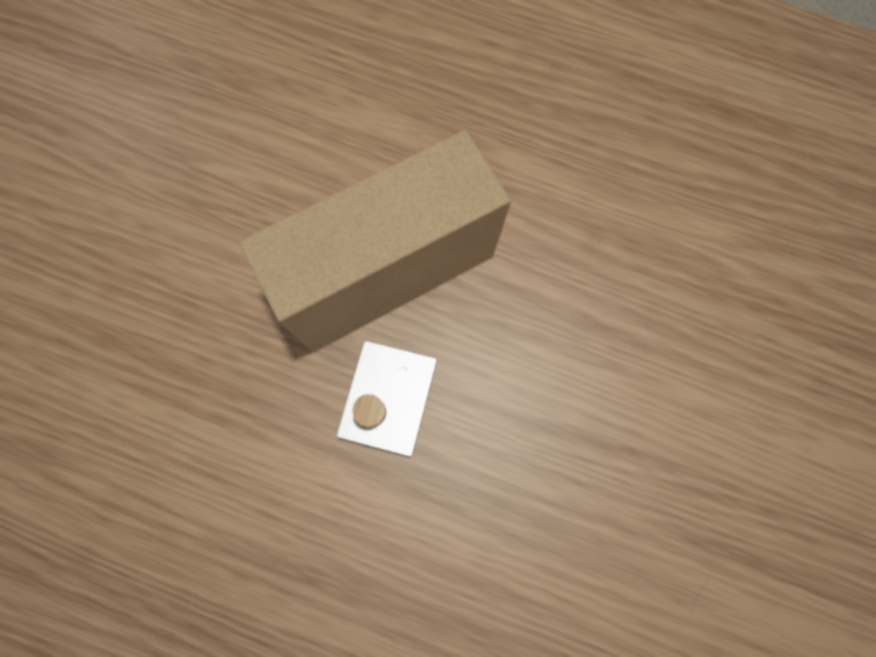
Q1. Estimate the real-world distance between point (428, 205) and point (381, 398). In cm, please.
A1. 15

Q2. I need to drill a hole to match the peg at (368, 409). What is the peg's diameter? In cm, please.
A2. 2

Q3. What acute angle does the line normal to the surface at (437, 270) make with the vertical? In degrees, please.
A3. 90

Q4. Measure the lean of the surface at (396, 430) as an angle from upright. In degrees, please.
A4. 90

